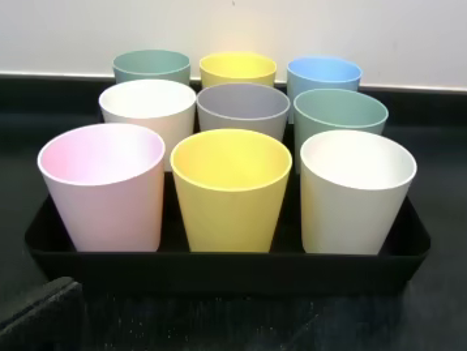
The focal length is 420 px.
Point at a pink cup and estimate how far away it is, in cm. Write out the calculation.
Location: (103, 187)
Opposite edges: (47, 187), (162, 187)
Size in the image = 162 - 47 = 115 px
Actual size ≈ 6.7 cm
Distance = focal length × actual size / size in the image = 420 × 6.7 / 115 = 24.5 cm
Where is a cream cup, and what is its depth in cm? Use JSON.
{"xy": [355, 191], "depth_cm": 24.7}
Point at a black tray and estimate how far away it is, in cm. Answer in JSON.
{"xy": [227, 270], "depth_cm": 26.8}
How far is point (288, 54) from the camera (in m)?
0.48
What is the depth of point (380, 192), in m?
0.25
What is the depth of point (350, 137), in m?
0.30
